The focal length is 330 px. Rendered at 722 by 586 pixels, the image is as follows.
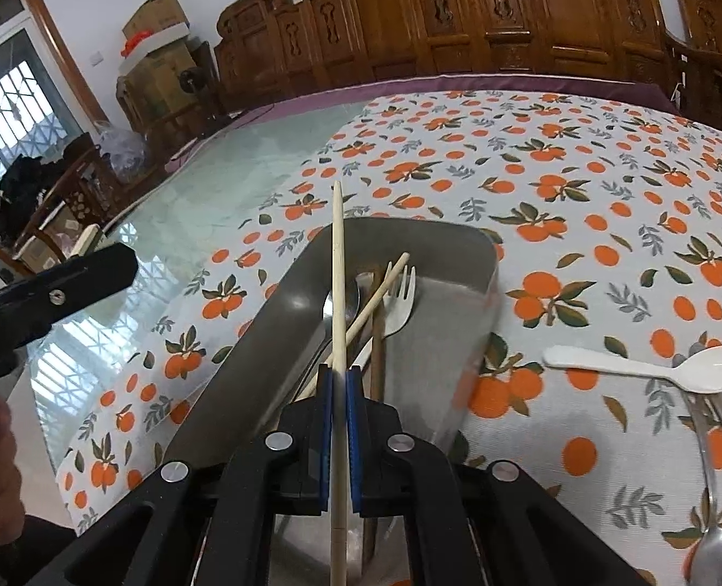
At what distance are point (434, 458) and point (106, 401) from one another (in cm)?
33.9

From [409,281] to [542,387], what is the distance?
0.109 m

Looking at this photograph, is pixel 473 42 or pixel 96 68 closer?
pixel 473 42

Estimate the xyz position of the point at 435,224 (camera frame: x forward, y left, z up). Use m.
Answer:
(0.199, -0.046, 0.042)

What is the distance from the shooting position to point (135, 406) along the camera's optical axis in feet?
0.792

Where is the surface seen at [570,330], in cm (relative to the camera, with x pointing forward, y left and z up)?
(17.9, -13.2, -2.3)

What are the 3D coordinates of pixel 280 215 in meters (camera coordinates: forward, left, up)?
(0.366, 0.091, 0.089)

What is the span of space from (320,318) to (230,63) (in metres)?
1.887

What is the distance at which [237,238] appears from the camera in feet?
1.213

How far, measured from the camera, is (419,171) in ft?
1.142

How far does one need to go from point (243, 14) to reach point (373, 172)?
1.629 meters

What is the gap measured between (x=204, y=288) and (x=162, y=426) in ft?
0.513

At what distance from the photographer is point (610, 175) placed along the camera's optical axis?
10.04 inches

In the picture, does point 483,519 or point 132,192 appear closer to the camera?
point 483,519

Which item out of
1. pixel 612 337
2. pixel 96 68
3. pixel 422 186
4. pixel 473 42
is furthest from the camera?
pixel 96 68

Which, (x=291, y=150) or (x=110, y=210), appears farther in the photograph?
(x=110, y=210)

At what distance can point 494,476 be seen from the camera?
2.60 inches

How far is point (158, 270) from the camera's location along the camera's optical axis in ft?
1.334

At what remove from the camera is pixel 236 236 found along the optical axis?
37.3 cm

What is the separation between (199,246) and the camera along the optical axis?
0.403 m

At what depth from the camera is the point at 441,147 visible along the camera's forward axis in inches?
14.66

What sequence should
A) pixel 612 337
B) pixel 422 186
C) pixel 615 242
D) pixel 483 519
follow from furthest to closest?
pixel 422 186
pixel 615 242
pixel 612 337
pixel 483 519

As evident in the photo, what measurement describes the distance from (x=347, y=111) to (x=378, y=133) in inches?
7.01
